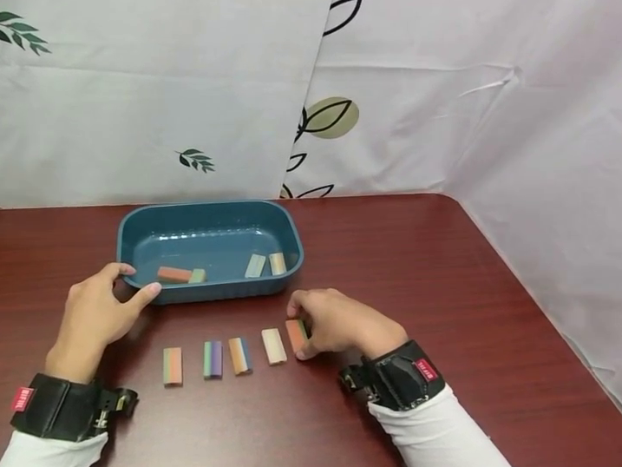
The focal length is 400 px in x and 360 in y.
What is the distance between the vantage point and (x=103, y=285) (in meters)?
0.407

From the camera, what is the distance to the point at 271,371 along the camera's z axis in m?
0.478

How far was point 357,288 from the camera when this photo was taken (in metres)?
0.592

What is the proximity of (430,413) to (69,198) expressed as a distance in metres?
0.588

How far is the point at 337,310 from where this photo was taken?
43.7 cm

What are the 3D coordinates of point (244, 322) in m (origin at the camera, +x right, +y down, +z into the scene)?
(-0.088, 0.130, 0.521)

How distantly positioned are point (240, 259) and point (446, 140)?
1.284 feet

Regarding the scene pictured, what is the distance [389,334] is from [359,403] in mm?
119

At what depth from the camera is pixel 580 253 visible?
54.7 cm

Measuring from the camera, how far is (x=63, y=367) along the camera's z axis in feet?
1.114

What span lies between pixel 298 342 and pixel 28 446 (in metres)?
0.296

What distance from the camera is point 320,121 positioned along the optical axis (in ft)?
1.993

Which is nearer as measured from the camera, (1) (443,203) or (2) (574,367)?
(2) (574,367)

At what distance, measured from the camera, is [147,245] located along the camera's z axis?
554 millimetres

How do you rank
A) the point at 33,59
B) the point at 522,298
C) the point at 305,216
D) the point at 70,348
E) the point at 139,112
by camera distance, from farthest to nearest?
the point at 305,216 > the point at 522,298 > the point at 139,112 > the point at 33,59 > the point at 70,348

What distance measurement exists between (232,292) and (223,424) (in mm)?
170

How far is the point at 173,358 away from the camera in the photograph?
0.451 meters

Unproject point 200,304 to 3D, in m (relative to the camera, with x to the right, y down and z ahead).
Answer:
(-0.151, 0.108, 0.534)

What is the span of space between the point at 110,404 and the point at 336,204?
0.522 metres

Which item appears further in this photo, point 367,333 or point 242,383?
point 242,383

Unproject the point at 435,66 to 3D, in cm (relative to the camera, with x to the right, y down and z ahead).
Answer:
(16.6, -25.2, 58.4)

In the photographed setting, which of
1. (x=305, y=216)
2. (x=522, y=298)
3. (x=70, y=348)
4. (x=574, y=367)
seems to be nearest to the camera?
(x=70, y=348)

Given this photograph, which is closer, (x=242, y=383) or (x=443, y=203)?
(x=242, y=383)
